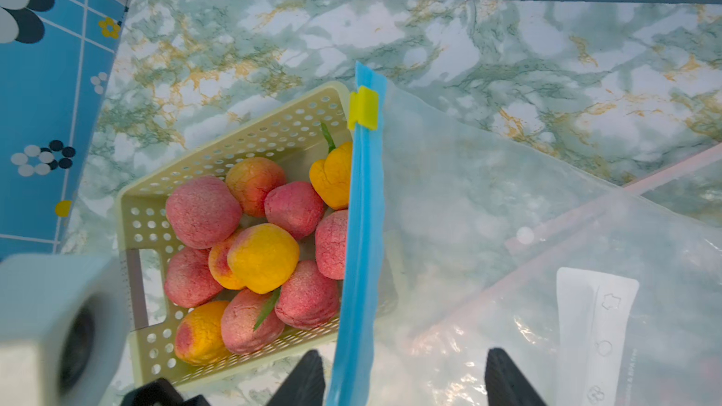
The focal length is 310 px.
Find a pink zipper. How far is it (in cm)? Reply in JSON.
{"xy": [656, 178], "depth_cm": 29.7}
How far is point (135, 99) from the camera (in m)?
0.475
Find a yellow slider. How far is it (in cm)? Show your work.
Location: (364, 109)
Edge pixels: (362, 126), (364, 86)
Size in the image = sqrt((364 - 362)**2 + (126 - 86)**2) = 40 px
True size ~ 1.4 cm
Distance from the camera = focal length * true size / size in the image = 310 * 1.4 / 40 = 10.8 cm
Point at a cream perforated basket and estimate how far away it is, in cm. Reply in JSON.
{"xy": [145, 217], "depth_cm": 36.9}
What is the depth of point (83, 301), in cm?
7.4
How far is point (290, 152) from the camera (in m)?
0.388
